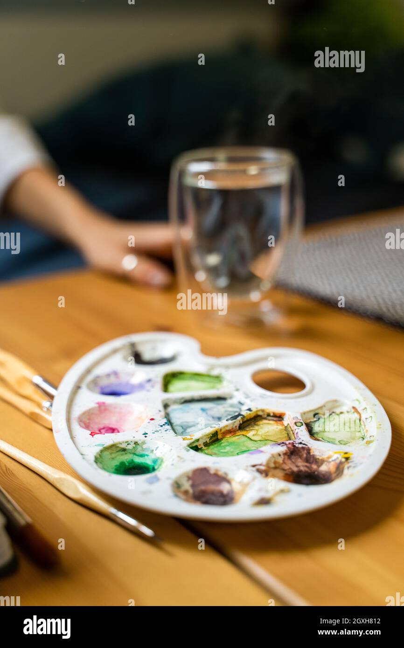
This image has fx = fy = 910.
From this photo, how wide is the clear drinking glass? ~100 mm
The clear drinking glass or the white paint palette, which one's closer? The white paint palette
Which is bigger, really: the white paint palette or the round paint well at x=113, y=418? The white paint palette
